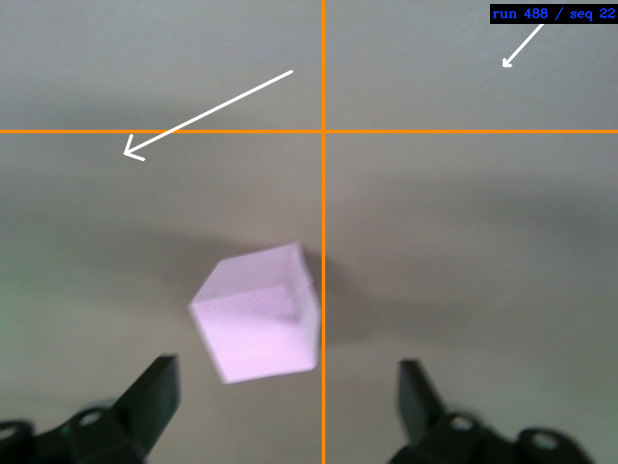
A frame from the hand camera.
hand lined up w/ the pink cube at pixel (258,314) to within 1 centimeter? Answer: No.
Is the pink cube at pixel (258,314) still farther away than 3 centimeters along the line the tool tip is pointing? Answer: Yes.
